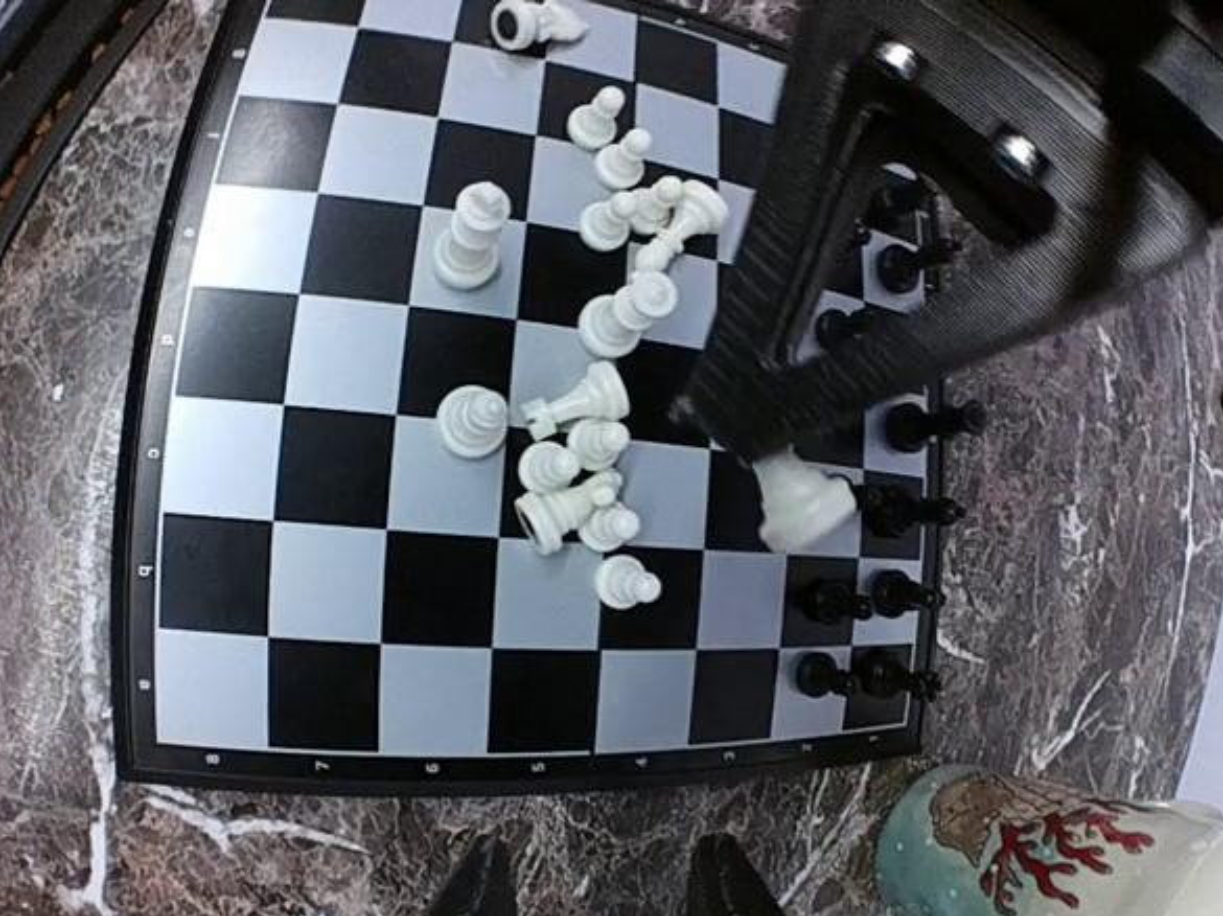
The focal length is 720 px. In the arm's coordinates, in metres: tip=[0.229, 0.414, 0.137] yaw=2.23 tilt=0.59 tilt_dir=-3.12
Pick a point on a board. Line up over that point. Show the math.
Board: pixel (348, 622)
Spot straight below the gripper: (459, 694)
Gap right in the image ≈ -0.030 m
Gap up in the image ≈ 0.021 m
Image right, in the arm's axes = (cos(yaw), sin(yaw)) = (cos(2.23), sin(2.23)) = (-0.612, 0.790)
Image up, in the arm's axes = (-sin(yaw), cos(yaw)) = (-0.790, -0.612)
Move = gap right × image right + gap up × image up = -0.030 × (-0.612, 0.790) + 0.021 × (-0.790, -0.612) = (0.002, -0.037) m
Goal = tip + move = (0.229, 0.414) + (0.002, -0.037) = (0.231, 0.377) m
Distance to move = √(0.002² + (-0.037)²) = 0.037 m
Lined up to begin with (within 0.02 m)? 0.037 ≥ 0.02, so no
